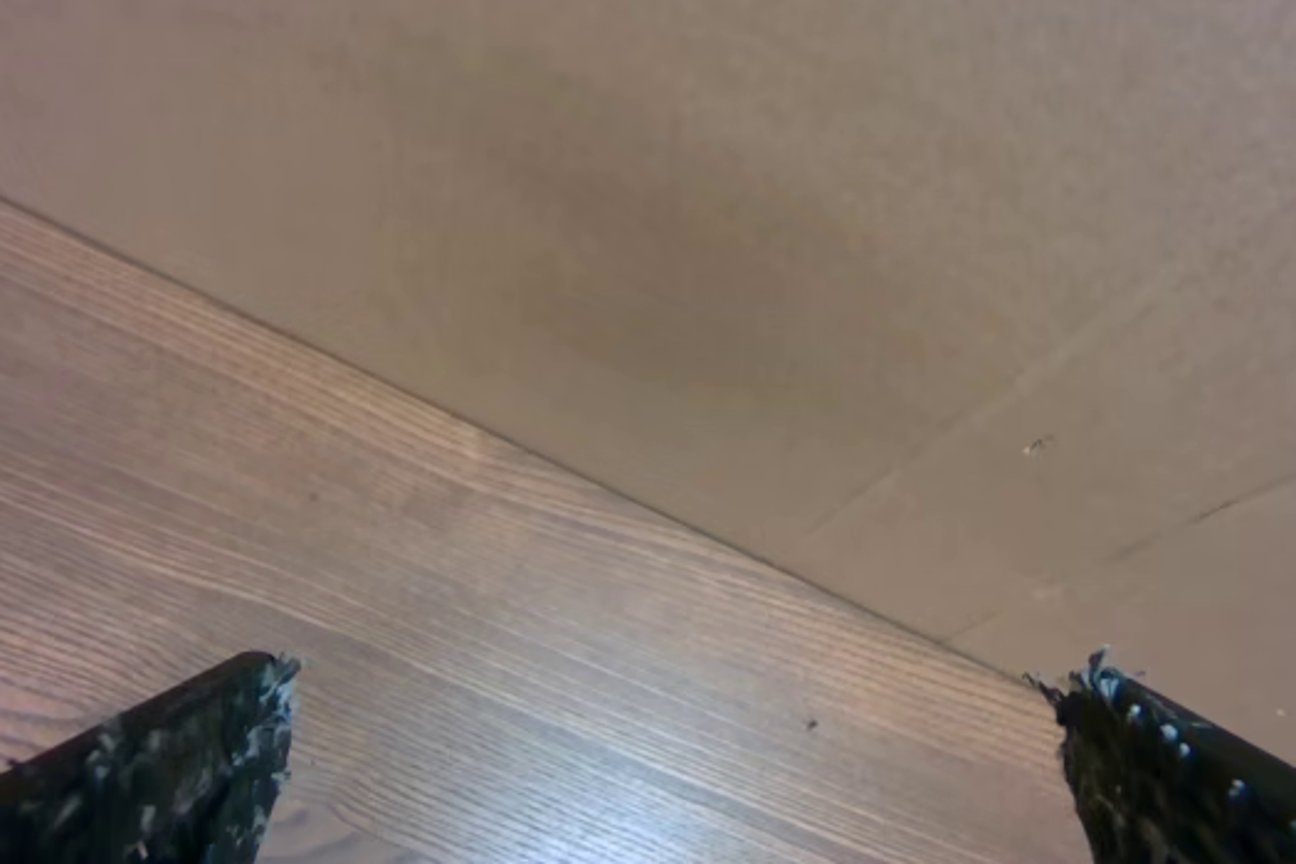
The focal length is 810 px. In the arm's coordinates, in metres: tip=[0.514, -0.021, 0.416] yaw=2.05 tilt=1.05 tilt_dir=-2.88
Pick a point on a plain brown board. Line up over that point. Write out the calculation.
Plain brown board: at (781, 235)
Spot straight below the gripper: (400, 862)
Error right in the image ≈ 0.099 m
Error up in the image ≈ 0.243 m
Image right, in the arm's axes = (cos(yaw), sin(yaw)) = (cos(2.05), sin(2.05)) = (-0.461, 0.887)
Image up, in the arm's axes = (-sin(yaw), cos(yaw)) = (-0.887, -0.461)
Move = error right × image right + error up × image up = 0.099 × (-0.461, 0.887) + 0.243 × (-0.887, -0.461) = (-0.261, -0.024) m
New position = tip + move = (0.514, -0.021) + (-0.261, -0.024) = (0.253, -0.045) m
Length of the move = √((-0.261)² + (-0.024)²) = 0.262 m
Lined up before the move (within 0.02 m)? 0.262 ≥ 0.02, so no
